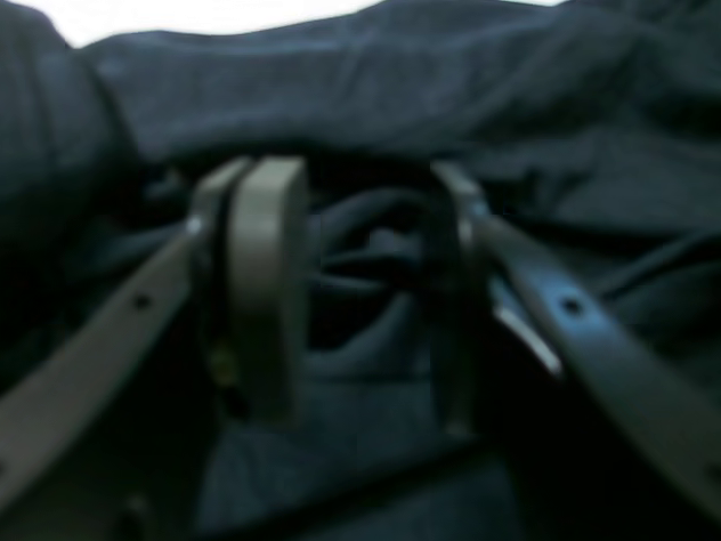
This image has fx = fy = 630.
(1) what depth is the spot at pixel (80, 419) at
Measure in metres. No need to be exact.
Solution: I'd estimate 0.06 m.
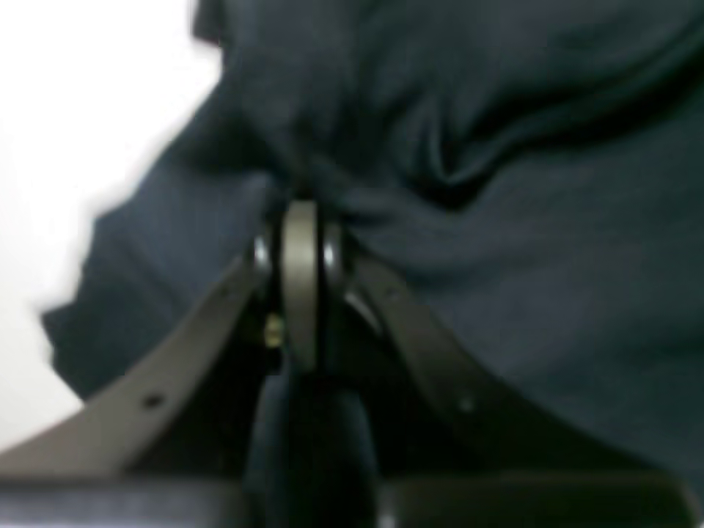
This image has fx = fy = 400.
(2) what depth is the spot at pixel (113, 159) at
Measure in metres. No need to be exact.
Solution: I'd estimate 0.20 m.
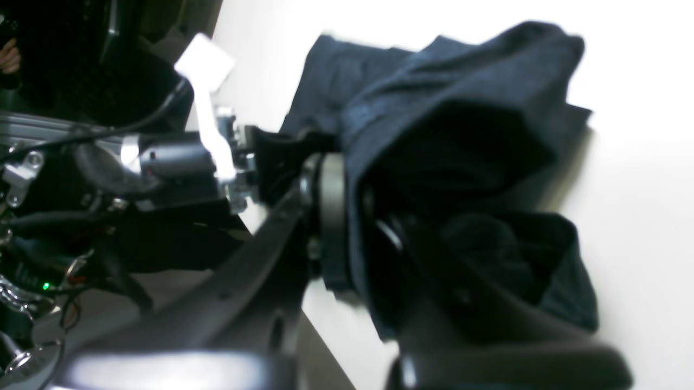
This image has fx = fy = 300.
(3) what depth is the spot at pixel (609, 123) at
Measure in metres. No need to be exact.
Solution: I'd estimate 0.20 m.
